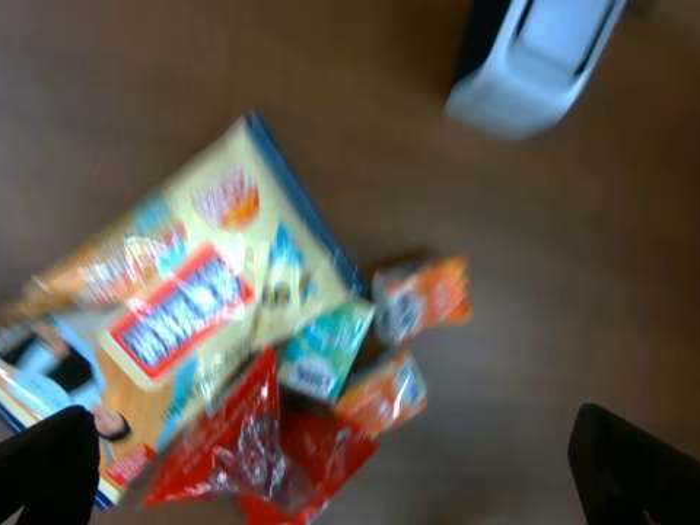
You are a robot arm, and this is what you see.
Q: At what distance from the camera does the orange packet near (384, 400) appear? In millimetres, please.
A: about 360 mm
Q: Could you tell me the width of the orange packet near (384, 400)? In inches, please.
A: about 2.5 in
